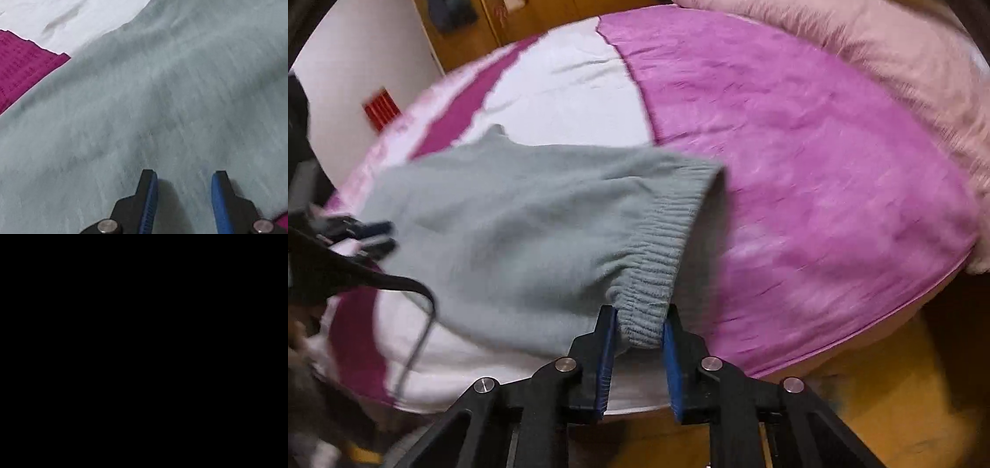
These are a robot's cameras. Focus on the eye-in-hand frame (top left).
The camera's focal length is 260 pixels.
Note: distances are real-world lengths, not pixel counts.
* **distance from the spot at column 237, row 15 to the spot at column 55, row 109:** 16.2 centimeters.
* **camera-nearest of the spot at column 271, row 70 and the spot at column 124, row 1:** The spot at column 271, row 70.
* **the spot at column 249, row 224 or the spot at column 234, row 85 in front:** The spot at column 249, row 224.
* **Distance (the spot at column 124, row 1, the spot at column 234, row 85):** 19.4 centimeters.
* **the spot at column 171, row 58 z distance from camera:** 17.2 centimeters.
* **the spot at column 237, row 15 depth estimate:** 18.3 centimeters.
